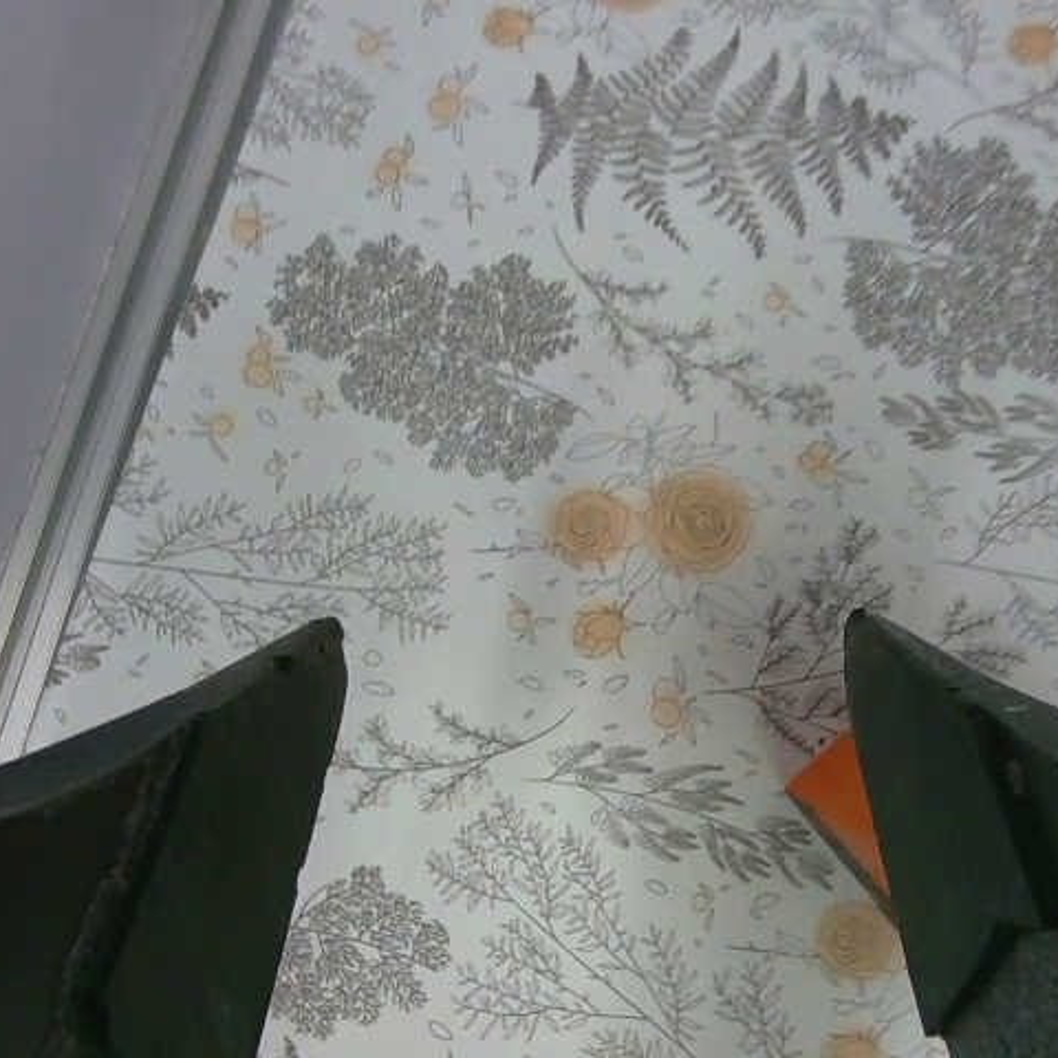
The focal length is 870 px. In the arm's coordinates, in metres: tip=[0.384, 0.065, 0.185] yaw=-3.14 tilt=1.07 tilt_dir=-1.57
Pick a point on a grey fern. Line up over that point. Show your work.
Grey fern: pixel (657, 122)
Where the gripper would land: (598, 678)
Gap right in the picture ≈ 0.024 m
Gap up in the picture ≈ 0.224 m
Picture right, in the arm's axes = (cos(yaw), sin(yaw)) = (cos(-3.14), sin(-3.14)) = (-1.000, -0.002)
Picture up, in the arm's axes = (-sin(yaw), cos(yaw)) = (0.002, -1.000)
Move = gap right × picture right + gap up × picture up = 0.024 × (-1.000, -0.002) + 0.224 × (0.002, -1.000) = (-0.024, -0.224) m
Target = tip + move = (0.384, 0.065) + (-0.024, -0.224) = (0.360, -0.159) m
Length of the move = √((-0.024)² + (-0.224)²) = 0.225 m
Lined up before the move (within 0.02 m)? 0.225 ≥ 0.02, so no
